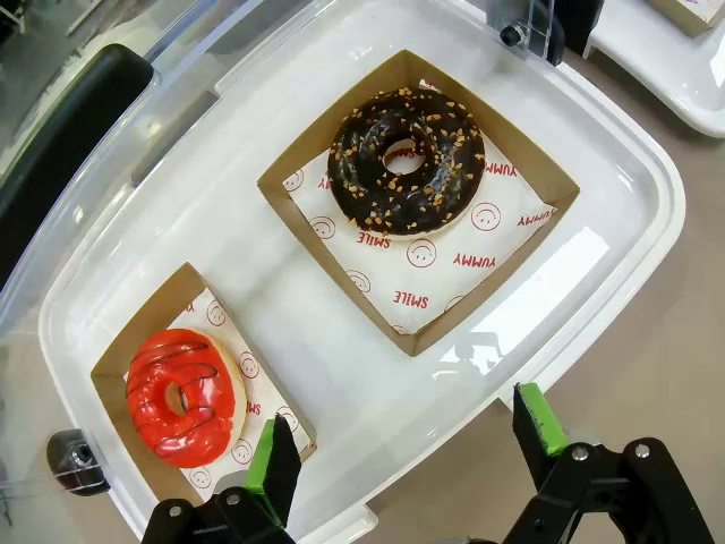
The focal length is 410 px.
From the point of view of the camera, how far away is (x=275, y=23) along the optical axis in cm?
27.4

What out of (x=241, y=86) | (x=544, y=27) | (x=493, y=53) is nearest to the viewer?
(x=544, y=27)

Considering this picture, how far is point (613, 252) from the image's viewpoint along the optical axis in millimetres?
211

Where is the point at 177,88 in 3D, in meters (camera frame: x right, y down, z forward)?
(-0.137, -0.140, 0.263)

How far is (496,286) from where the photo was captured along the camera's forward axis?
22.0 centimetres

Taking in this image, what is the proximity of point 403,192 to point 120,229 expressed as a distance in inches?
9.27

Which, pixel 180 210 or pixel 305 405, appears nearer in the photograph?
pixel 305 405

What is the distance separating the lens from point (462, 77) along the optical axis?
0.821 ft

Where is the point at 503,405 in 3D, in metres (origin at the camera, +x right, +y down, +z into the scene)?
(0.085, 0.076, 0.226)

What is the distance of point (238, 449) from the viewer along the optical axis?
9.87 inches

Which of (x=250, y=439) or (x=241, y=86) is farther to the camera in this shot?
(x=241, y=86)

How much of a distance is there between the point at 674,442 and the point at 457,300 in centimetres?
18.1

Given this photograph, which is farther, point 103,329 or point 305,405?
point 103,329

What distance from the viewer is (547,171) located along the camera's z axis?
0.703 feet

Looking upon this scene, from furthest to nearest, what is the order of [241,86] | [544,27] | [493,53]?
1. [241,86]
2. [493,53]
3. [544,27]

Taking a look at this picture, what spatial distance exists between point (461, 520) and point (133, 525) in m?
0.246

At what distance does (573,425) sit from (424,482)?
0.098 m

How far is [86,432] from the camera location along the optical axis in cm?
25.9

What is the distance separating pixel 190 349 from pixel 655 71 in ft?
1.186

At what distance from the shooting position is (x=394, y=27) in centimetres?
26.9

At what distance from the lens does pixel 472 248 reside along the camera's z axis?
23.3 centimetres

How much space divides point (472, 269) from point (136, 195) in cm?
26.1

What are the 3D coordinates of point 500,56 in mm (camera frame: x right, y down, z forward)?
(94, -150, 240)
